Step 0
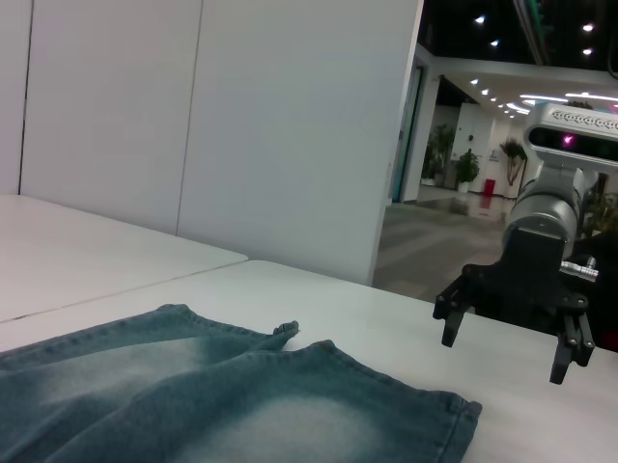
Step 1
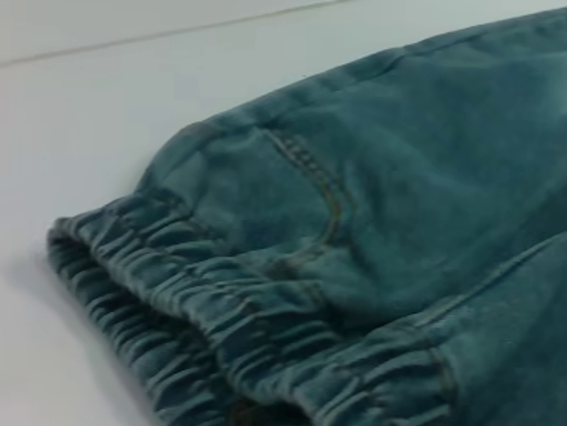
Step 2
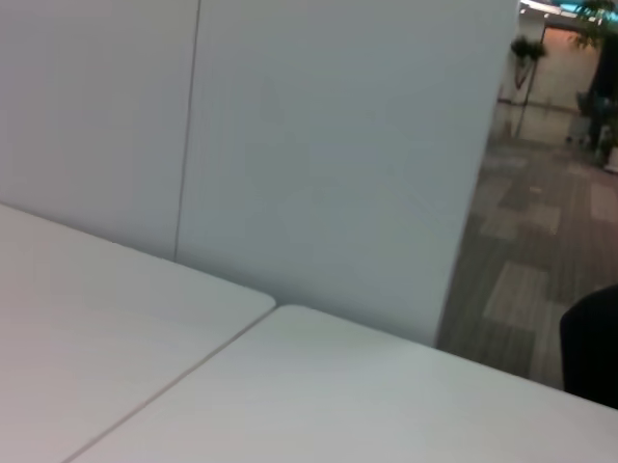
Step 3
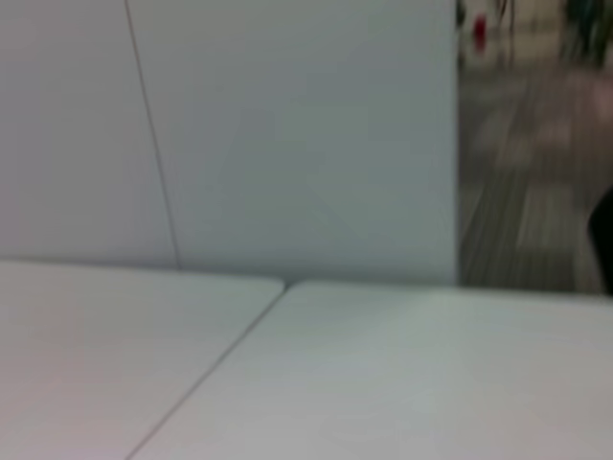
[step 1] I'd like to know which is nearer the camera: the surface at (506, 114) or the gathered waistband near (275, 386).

gathered waistband near (275, 386)

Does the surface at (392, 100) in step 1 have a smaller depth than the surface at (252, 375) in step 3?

yep

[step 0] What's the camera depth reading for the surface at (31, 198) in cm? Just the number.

127.5

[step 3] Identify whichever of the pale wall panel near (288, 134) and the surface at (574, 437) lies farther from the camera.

pale wall panel near (288, 134)

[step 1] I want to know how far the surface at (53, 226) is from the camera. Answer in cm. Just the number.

32.0

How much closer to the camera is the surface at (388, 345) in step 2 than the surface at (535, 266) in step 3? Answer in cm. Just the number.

140.2

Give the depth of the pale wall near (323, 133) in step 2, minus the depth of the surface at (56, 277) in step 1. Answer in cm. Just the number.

49.0

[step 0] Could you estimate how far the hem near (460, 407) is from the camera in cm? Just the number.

53.2

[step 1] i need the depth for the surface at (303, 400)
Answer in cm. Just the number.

25.4

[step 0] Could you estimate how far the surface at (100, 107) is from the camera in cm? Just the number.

118.2

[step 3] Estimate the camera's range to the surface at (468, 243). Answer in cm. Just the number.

246.8

